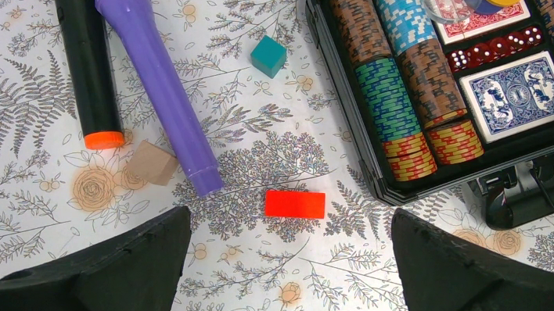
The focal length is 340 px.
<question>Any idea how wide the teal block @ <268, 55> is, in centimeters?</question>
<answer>3.0</answer>
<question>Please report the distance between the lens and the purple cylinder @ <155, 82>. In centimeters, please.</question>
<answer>30.1</answer>
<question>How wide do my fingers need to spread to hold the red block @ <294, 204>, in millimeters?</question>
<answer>26</answer>
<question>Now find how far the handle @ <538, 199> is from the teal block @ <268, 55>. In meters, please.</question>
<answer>0.282</answer>
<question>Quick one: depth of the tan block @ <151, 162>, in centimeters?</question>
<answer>29.5</answer>
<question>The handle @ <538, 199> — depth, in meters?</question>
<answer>0.306</answer>
